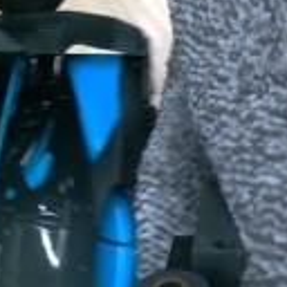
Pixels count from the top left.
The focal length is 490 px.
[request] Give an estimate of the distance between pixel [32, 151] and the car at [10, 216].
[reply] 1.8 cm
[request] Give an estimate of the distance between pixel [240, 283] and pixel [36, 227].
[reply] 6.3 cm
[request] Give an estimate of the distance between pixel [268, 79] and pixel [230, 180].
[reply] 1.8 cm
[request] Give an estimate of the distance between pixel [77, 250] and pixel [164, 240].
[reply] 2.9 cm
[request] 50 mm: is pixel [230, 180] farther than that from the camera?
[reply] yes
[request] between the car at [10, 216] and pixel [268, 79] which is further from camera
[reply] the car at [10, 216]
